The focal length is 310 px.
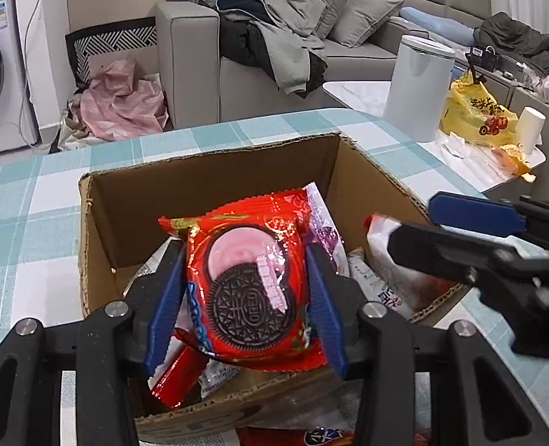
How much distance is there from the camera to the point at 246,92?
3.894 feet

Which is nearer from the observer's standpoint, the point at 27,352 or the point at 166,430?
the point at 27,352

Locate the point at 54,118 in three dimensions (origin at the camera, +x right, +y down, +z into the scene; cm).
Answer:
(-101.4, -44.5, 112.6)

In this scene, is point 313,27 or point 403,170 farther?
point 313,27

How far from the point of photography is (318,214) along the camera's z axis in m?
0.218

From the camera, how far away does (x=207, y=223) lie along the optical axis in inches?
4.60

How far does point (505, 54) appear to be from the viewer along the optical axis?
4.467 feet

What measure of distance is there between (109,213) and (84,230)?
0.056 metres

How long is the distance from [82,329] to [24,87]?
4.839 feet

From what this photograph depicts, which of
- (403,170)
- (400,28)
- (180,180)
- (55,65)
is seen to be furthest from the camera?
(400,28)

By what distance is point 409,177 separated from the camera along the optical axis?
0.395 metres

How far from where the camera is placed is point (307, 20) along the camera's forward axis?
1.236m

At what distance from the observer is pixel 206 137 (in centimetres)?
42.9

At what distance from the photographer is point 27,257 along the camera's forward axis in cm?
23.8

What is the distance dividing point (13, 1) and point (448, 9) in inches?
120.85

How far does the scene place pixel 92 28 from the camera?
4.201ft

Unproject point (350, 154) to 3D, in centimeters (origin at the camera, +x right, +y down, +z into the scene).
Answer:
(5.9, -5.2, 23.4)

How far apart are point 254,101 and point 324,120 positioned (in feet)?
2.682

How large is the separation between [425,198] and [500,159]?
1.604 feet

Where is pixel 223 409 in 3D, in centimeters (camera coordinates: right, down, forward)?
(-1.7, 6.9, 10.0)

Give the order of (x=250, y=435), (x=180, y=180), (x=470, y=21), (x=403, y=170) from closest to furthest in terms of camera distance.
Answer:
(x=250, y=435)
(x=180, y=180)
(x=403, y=170)
(x=470, y=21)

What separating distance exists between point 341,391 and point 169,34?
3.791 ft

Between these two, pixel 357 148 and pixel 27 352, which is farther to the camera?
pixel 357 148
